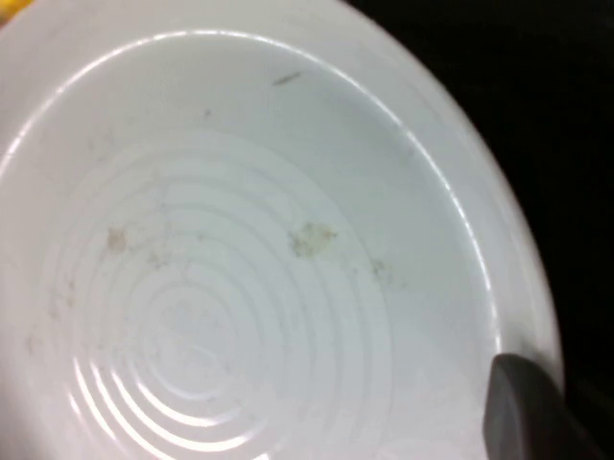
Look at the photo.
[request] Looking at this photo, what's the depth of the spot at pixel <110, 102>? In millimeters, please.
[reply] Roughly 172 mm
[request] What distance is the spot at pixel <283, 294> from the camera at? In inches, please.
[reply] Roughly 6 in
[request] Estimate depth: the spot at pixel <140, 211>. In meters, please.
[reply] Roughly 0.17 m
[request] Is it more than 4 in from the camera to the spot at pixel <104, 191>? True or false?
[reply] True
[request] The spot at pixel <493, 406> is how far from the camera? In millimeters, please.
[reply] Roughly 109 mm
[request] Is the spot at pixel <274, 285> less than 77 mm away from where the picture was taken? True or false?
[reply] False
